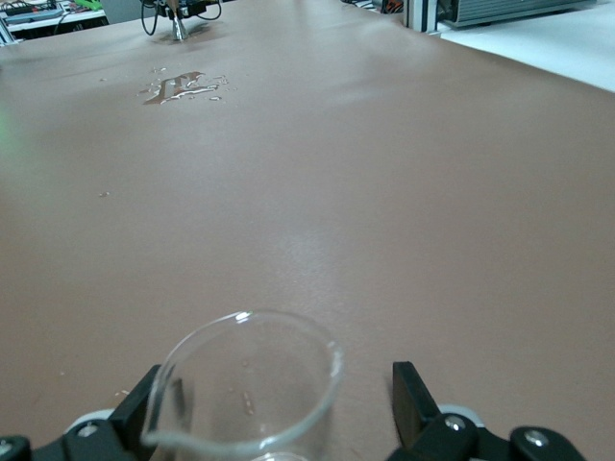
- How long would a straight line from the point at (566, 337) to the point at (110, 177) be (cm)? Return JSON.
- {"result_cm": 37.3}
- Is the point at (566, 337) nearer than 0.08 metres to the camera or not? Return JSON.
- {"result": false}
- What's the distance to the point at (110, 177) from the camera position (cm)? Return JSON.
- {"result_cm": 35.4}
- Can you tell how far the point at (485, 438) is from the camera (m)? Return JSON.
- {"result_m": 0.102}
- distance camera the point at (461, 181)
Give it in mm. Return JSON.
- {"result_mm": 266}
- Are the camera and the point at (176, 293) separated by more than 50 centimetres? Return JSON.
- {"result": false}
